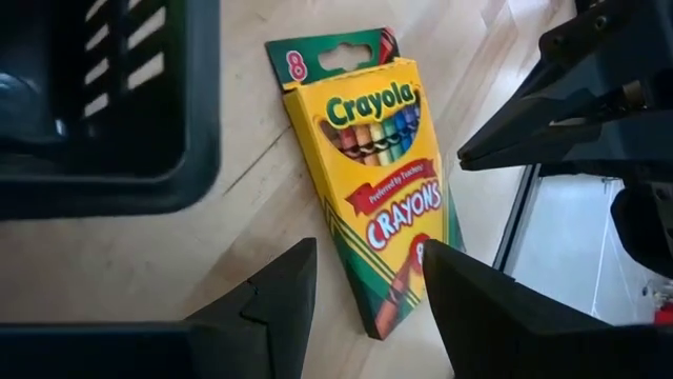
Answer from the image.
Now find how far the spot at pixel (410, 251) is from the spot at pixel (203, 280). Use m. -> 0.081
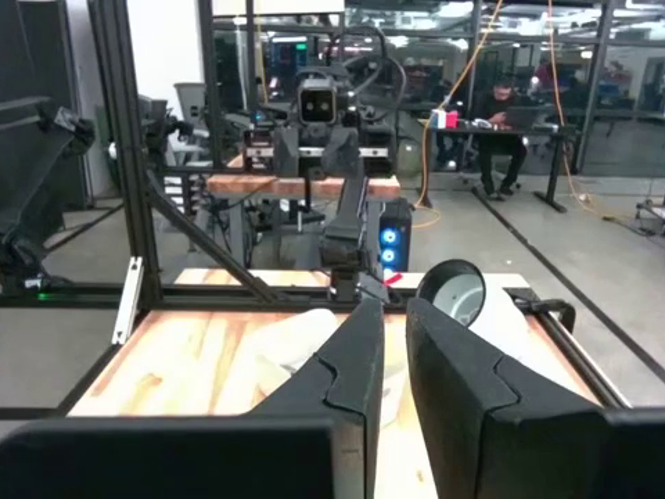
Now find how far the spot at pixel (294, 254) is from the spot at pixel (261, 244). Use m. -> 0.263
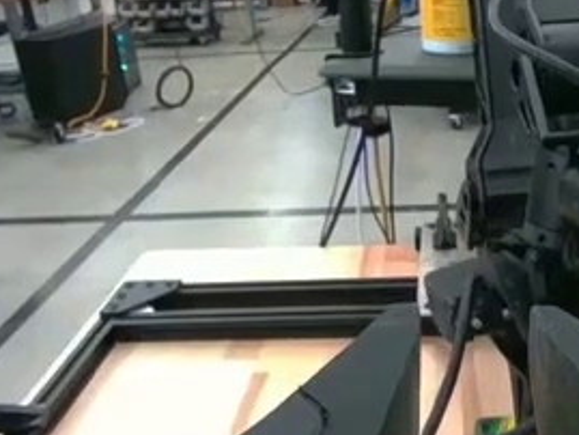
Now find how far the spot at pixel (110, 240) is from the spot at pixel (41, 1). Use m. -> 1.985
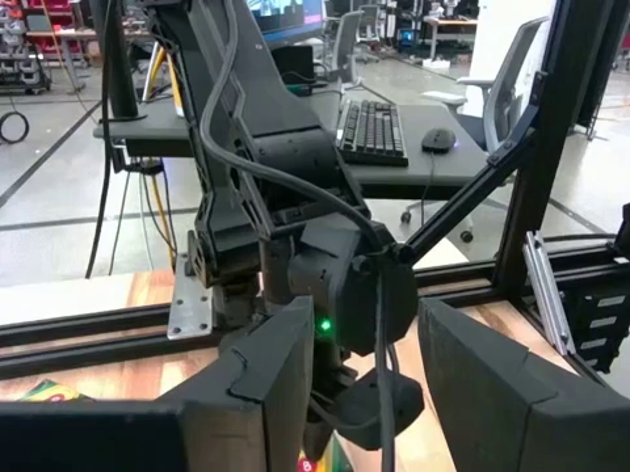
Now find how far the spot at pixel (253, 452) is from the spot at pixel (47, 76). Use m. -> 5.961
